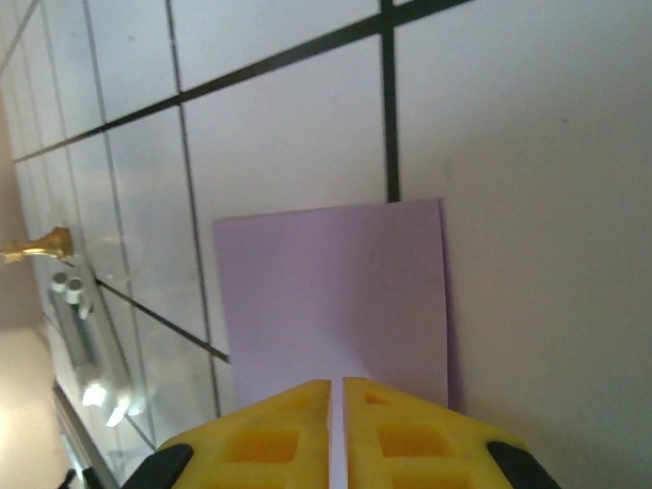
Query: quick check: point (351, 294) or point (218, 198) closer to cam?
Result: Point (351, 294)
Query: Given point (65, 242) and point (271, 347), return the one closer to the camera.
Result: Point (271, 347)
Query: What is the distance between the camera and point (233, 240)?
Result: About 5.5 inches
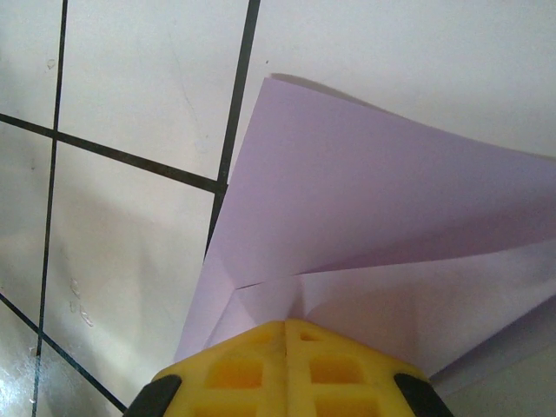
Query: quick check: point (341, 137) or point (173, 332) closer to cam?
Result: Point (341, 137)
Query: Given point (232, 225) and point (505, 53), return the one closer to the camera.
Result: Point (505, 53)
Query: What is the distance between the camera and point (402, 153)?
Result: About 2.9 inches
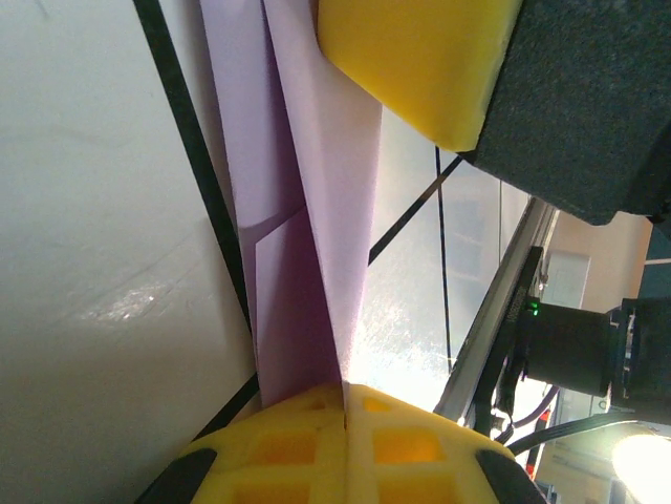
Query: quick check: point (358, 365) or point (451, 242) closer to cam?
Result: Point (358, 365)
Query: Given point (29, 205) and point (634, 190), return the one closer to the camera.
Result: Point (29, 205)
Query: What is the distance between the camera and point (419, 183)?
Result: About 5.5 inches
